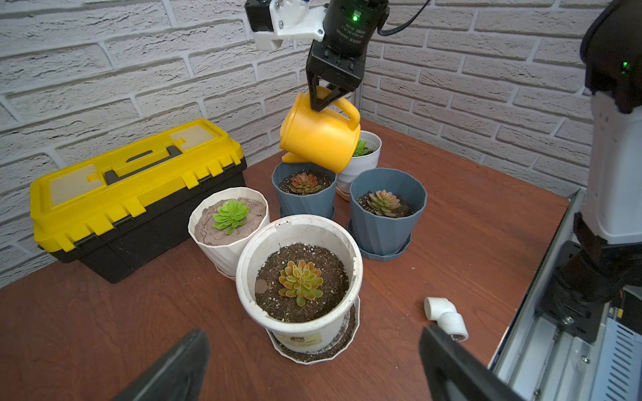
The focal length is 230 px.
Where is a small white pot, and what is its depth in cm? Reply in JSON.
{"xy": [224, 255], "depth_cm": 36.7}
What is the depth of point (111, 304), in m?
0.424
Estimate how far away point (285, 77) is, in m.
0.712
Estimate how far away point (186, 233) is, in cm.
51.4
